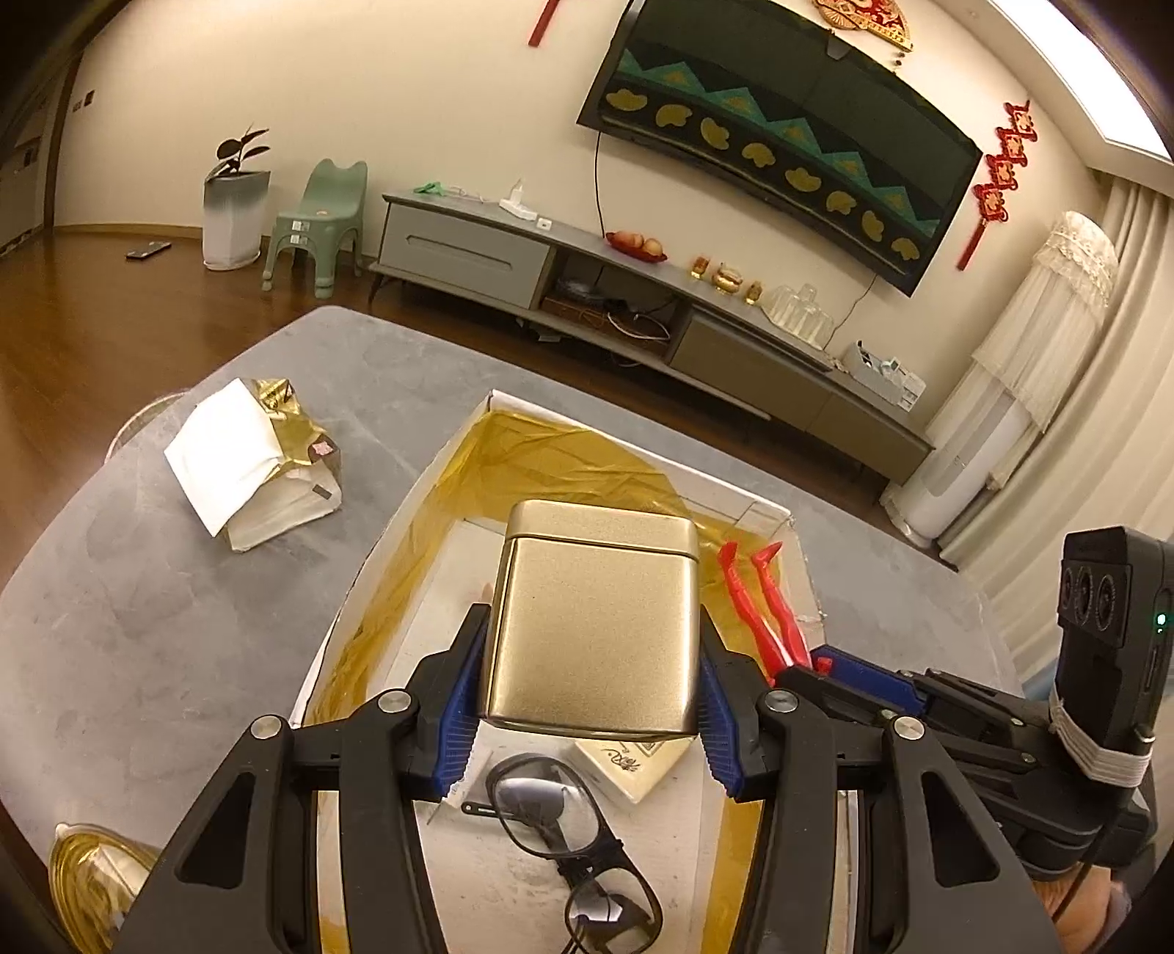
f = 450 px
Query: Is the gold tin seen at 594,613 farther from or closer to the camera than the box seen at 381,541? State which.
Result: closer
Query: The box seen at 381,541 is the target. Which way does the gold tin seen at 594,613 have to move in the image to reach it, right or left?
Result: left
Query: Is the gold tin seen at 594,613 too wide to fit between gripper fingers opened all the way to 23 millimetres?
Result: yes
